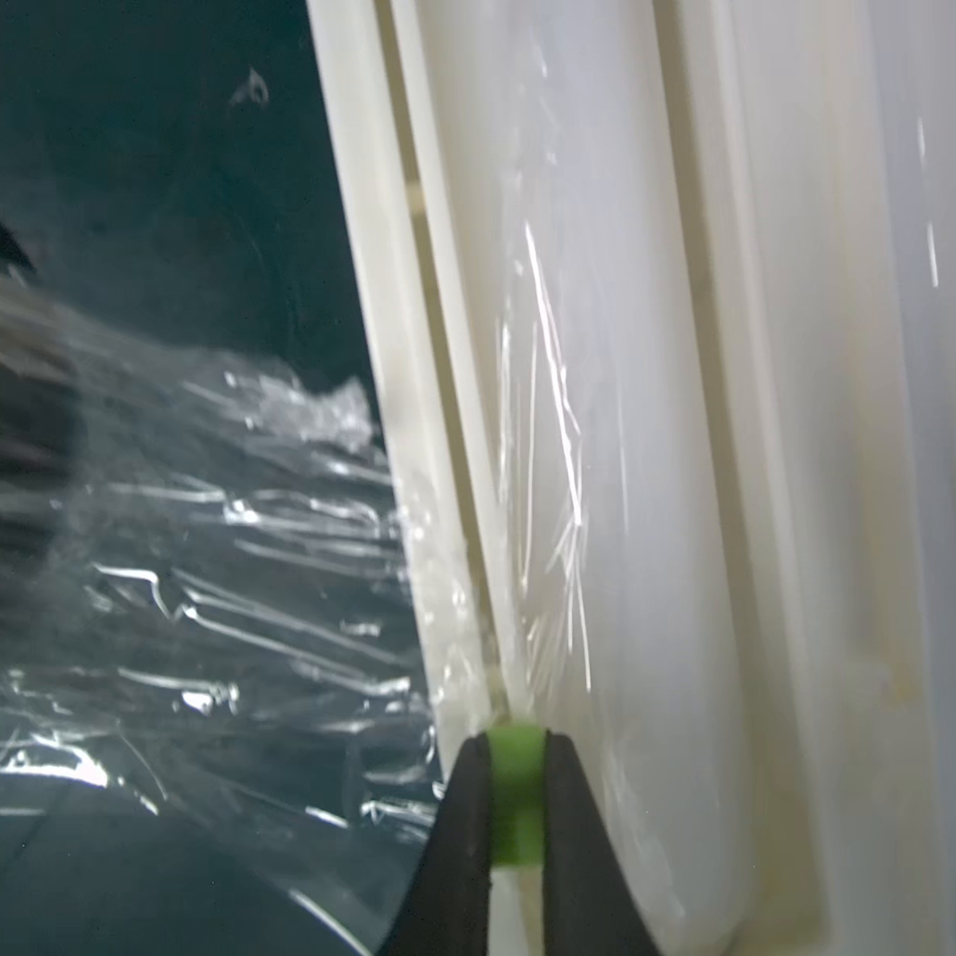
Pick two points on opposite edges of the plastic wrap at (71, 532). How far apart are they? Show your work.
Actual span: about 14.1 cm
Edge pixels: (5, 814), (118, 333)
Span in the image = sqrt((118 - 5)^2 + (814 - 333)^2) = 494 px
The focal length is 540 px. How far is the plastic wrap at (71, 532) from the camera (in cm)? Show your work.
Distance from the camera = focal length * actual span / span in the image = 540 * 14.1 / 494 = 15.4 cm
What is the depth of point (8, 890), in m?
0.164
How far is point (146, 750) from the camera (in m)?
0.168
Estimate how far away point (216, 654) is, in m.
0.169
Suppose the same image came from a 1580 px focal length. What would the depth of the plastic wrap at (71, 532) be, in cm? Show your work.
Distance from the camera = focal length * actual span / span in the image = 1580 * 14.1 / 494 = 45.1 cm
